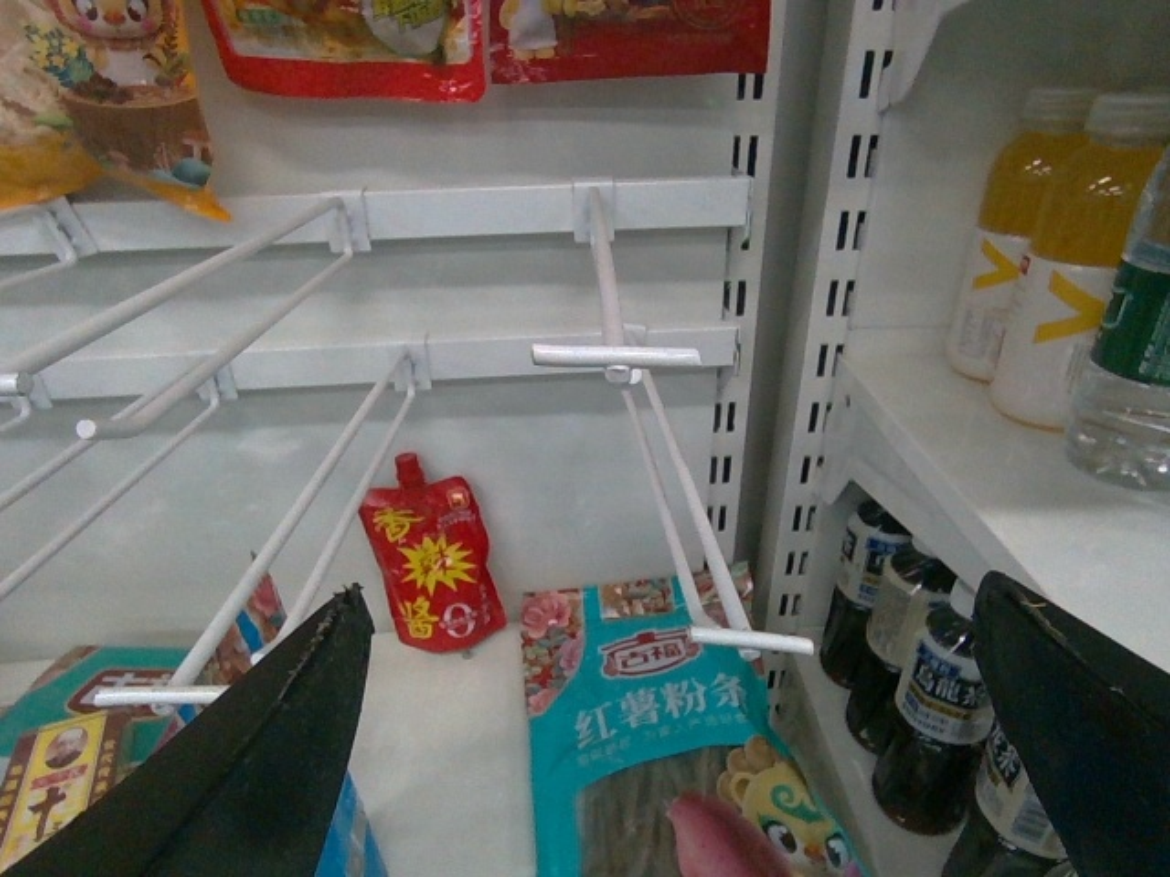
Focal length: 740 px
For the small red pouch, is its width over 4 centimeters?
Answer: yes
If you measured from the camera, would the teal packet or the small red pouch be closer? Use a full sentence.
Answer: Weighing the teal packet against the small red pouch for camera distance, the nearer is the teal packet.
